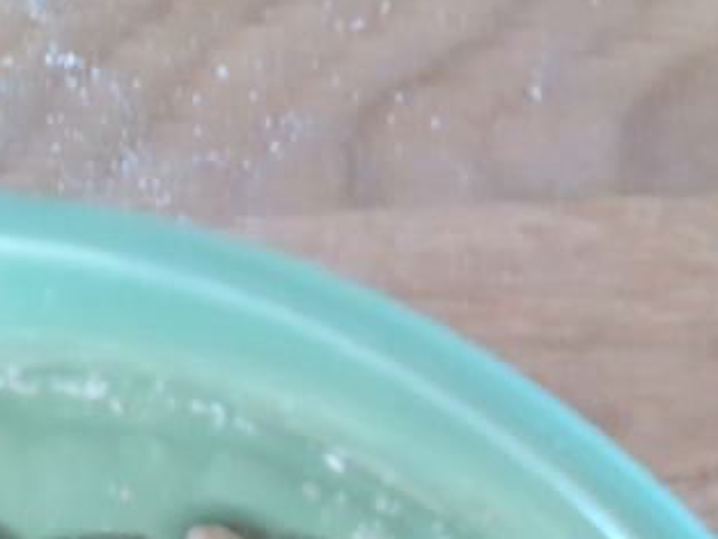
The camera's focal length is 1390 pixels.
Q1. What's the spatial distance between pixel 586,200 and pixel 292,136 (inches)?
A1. roughly 1.5 in

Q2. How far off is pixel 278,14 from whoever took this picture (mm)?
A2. 180 mm from the camera.

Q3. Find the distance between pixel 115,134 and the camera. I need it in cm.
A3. Roughly 18.0 cm from the viewpoint.

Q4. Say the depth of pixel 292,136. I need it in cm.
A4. I'd estimate 18.0 cm.

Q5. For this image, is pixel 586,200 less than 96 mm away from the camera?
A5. no

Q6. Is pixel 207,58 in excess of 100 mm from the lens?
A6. yes

